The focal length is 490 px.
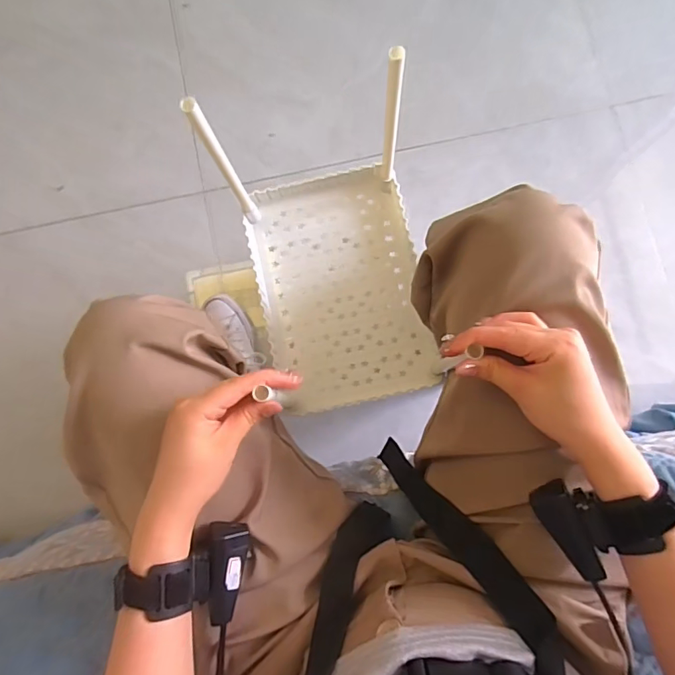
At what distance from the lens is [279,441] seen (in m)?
0.475

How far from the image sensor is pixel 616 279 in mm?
961

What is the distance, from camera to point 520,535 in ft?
1.345

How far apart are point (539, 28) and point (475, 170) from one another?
16.55 inches

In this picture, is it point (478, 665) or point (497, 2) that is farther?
point (497, 2)

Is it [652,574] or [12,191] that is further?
[12,191]

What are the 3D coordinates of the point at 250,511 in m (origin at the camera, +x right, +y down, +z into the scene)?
(-0.073, 0.146, 0.411)

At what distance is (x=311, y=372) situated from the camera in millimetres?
623

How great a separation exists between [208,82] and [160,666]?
3.417 feet

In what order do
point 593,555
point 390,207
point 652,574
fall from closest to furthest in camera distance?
1. point 652,574
2. point 593,555
3. point 390,207

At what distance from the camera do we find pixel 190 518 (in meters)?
0.356

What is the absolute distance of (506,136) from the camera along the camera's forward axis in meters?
0.935

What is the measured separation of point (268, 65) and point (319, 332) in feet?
2.318

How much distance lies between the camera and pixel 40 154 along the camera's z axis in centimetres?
99.8

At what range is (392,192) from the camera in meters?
0.630

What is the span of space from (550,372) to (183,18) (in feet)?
3.590

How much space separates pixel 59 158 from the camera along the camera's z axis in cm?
99.7

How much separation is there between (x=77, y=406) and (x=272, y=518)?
0.617ft

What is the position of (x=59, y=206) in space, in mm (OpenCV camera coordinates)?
(-562, -264, 991)

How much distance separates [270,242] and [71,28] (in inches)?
30.47

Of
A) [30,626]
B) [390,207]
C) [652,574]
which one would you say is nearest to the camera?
[652,574]

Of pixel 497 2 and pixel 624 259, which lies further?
pixel 497 2

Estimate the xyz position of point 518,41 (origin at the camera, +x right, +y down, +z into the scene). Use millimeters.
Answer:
(395, -647, 1072)
